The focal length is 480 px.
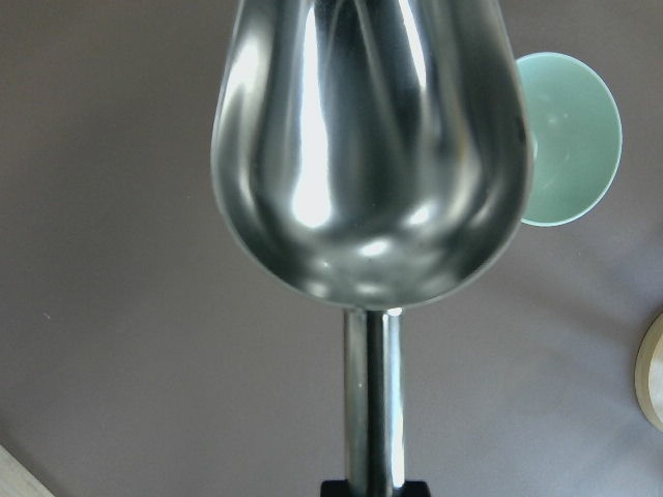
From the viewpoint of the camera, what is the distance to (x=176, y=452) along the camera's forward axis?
39.3 cm

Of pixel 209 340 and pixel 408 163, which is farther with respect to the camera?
pixel 209 340

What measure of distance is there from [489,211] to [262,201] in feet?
0.218

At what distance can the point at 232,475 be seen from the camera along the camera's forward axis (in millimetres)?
404

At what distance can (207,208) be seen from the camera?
384mm

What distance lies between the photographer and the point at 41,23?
352 millimetres

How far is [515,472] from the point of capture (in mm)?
455

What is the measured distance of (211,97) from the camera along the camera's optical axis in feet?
1.240

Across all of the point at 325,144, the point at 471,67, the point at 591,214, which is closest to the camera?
the point at 325,144

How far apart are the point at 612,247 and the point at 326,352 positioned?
29.0 centimetres

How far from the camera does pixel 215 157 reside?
0.142 metres

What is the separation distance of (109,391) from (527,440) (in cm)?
37.7

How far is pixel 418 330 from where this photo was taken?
1.396ft

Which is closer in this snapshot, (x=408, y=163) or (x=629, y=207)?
(x=408, y=163)

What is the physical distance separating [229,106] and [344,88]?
0.035 meters

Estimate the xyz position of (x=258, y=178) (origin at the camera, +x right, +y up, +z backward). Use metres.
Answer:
(-0.020, 0.019, -0.132)

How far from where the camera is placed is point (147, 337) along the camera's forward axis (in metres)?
0.382

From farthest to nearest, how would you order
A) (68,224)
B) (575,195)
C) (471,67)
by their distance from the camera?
(575,195) > (68,224) > (471,67)

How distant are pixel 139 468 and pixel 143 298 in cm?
14.0

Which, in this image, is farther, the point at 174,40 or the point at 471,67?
the point at 174,40

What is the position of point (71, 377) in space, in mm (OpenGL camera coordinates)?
(-204, -102, -374)

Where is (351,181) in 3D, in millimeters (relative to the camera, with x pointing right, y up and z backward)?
(5, 17, -127)

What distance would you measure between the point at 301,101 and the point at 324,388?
0.328 metres
